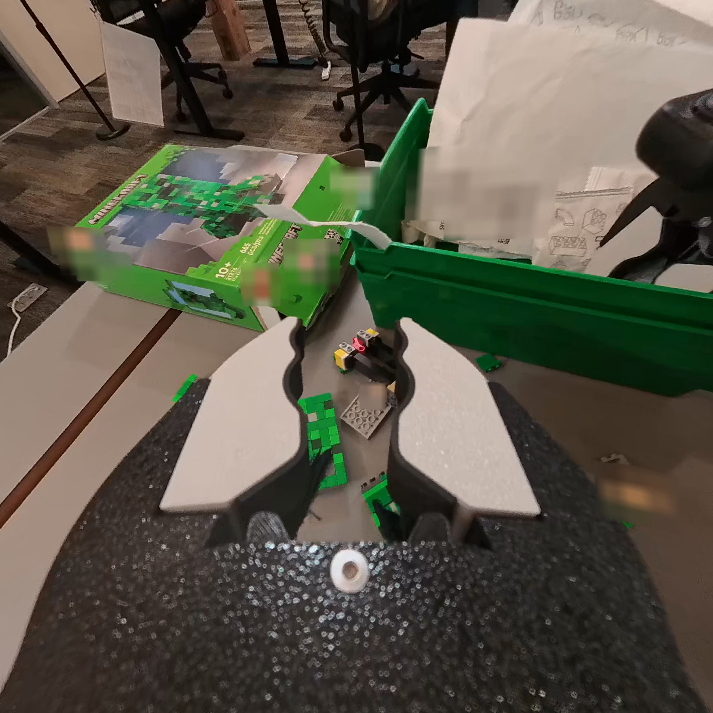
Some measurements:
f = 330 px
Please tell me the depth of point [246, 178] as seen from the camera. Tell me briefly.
Roughly 38.5 cm from the viewpoint.
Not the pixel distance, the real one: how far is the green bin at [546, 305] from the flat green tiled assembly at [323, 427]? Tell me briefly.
I get 19.5 cm.
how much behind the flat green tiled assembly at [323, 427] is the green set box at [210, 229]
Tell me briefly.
It's 5.5 cm deeper.
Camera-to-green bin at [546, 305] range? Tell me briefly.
Maybe 22.3 cm.
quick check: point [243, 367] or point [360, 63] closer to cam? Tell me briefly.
The nearer one is point [243, 367].
